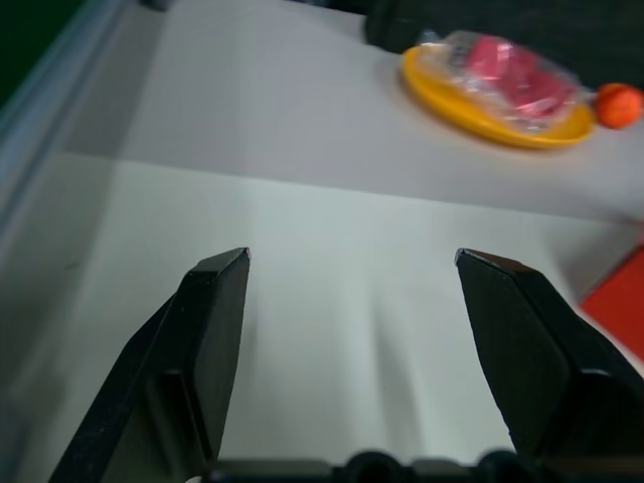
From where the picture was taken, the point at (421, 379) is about 15.8 cm away.
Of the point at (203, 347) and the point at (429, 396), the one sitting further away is the point at (429, 396).
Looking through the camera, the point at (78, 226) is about 17.3 cm away.
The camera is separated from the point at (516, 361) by 7.4 cm.
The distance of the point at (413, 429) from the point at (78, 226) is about 16.0 cm.
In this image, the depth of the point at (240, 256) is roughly 9.6 cm.
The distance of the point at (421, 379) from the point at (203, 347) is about 11.5 cm.
